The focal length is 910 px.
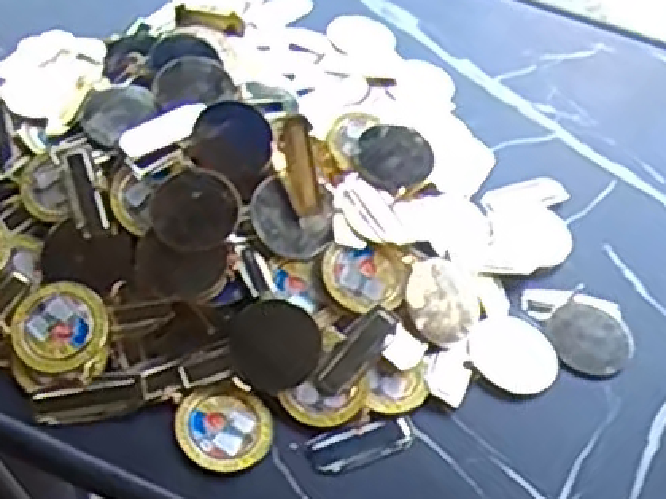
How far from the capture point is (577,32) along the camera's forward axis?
0.562 metres

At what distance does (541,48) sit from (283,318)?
26.2 cm

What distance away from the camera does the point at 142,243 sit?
0.375 meters

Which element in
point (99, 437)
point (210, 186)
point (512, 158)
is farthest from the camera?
point (512, 158)

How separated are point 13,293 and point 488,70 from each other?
0.294m

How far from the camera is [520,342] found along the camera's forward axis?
16.08 inches

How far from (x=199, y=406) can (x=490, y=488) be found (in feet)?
0.386

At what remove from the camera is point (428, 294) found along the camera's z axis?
399mm

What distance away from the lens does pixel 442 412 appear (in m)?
0.383

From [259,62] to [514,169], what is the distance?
14.3 cm

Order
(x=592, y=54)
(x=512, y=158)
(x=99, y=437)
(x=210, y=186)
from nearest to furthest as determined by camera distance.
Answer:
(x=99, y=437), (x=210, y=186), (x=512, y=158), (x=592, y=54)

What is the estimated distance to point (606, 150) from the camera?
1.639ft

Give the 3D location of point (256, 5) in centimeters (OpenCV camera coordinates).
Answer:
(-4.4, -14.0, 51.9)

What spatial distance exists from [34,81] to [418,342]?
8.62 inches

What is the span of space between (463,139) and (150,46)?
167 millimetres

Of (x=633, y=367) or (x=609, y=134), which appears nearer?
(x=633, y=367)

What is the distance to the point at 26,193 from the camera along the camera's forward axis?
0.388 meters

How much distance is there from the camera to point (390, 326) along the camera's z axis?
38.5 cm

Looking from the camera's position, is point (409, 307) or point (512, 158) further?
point (512, 158)

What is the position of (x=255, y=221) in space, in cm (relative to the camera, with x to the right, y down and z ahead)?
(-3.3, -1.2, 38.6)

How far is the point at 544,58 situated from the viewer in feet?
1.766

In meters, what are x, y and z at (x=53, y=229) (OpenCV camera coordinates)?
(-0.119, -0.008, 0.379)

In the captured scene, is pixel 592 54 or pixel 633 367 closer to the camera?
pixel 633 367
